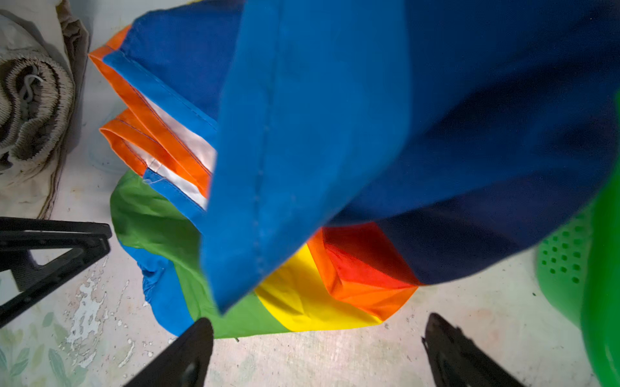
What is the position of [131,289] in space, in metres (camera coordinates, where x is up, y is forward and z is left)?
(-0.106, 0.277, 0.234)

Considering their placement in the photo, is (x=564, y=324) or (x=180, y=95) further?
(x=564, y=324)

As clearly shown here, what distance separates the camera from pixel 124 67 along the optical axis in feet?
0.469

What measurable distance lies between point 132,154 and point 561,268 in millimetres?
345

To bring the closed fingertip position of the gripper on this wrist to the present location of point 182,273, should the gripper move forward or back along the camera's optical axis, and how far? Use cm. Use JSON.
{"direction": "forward", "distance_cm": 9.7}

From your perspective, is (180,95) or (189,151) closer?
(180,95)

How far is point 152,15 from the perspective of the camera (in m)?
0.142

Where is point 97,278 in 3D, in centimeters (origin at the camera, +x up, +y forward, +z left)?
(-9.7, 29.0, 29.1)

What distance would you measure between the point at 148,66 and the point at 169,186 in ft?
0.274

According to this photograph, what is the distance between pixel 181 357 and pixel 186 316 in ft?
0.511

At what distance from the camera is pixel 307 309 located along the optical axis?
0.161 metres

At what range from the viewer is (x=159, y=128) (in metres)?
0.165

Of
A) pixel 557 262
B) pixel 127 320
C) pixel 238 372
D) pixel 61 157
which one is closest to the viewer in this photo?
pixel 557 262

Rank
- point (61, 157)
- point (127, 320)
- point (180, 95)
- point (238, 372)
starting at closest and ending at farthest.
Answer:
point (180, 95) → point (238, 372) → point (127, 320) → point (61, 157)

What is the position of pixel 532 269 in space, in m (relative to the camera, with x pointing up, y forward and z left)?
(-0.053, 0.183, -0.183)

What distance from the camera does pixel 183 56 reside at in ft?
0.451

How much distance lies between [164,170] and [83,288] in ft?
0.835

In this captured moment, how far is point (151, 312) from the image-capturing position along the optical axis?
0.882 ft

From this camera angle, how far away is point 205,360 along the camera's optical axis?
8.3cm

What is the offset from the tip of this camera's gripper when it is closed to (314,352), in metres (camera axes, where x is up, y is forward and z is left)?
(-0.095, 0.128, 0.000)

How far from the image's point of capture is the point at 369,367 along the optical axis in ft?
0.687

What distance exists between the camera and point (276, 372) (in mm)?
230

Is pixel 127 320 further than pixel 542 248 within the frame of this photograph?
Yes

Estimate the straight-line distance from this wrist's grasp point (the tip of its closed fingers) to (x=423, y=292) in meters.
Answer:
0.149

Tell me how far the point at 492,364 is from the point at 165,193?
22.4 cm

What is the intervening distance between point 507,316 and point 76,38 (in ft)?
1.957

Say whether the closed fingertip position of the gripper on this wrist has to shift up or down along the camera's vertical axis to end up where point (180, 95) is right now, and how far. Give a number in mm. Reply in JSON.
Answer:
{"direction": "up", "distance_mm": 115}
